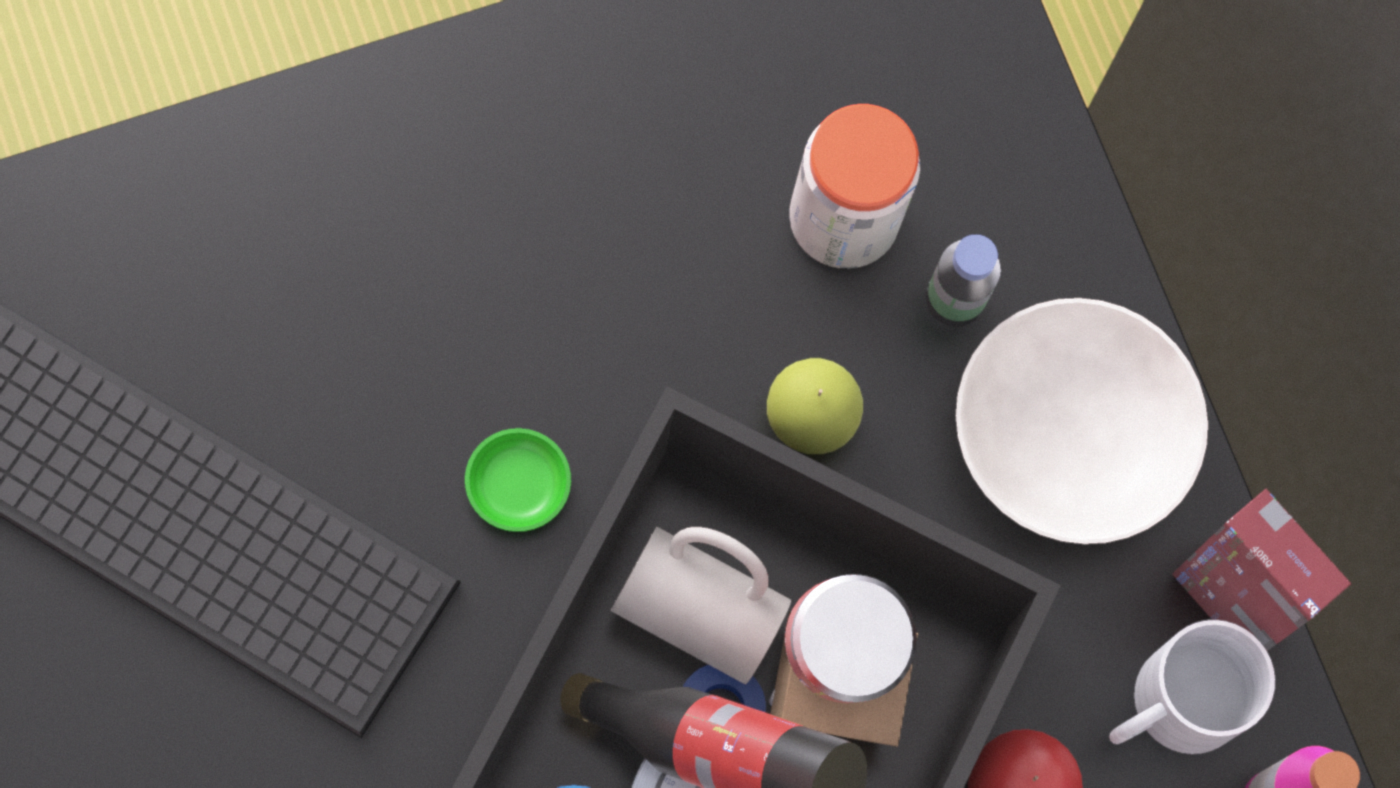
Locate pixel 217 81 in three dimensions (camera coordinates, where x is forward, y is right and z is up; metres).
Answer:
(3.018, -0.503, 0.326)

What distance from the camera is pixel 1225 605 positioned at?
204.0 centimetres

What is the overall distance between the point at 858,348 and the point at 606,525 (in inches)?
10.84

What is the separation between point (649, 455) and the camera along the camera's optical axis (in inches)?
77.51

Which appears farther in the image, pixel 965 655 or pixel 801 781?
pixel 965 655

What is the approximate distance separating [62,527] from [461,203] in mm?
373

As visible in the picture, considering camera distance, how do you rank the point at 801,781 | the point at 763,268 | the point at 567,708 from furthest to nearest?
the point at 763,268 > the point at 567,708 > the point at 801,781

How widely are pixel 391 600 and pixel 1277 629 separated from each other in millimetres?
615

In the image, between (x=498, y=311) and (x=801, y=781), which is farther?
(x=498, y=311)

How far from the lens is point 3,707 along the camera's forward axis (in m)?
2.016

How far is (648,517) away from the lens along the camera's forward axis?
2.077 meters

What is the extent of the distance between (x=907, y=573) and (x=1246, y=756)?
0.273m

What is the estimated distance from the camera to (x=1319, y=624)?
2.869 m

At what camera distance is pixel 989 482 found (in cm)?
207.3

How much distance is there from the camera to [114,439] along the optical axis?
6.739 feet

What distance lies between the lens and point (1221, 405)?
2.939 metres

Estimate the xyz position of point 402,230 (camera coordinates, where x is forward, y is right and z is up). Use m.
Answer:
(2.126, -0.218, 0.120)

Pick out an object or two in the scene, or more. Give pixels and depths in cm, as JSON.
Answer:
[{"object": "jar", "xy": [854, 186], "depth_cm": 201.1}, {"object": "bowl", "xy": [517, 479], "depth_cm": 207.7}]
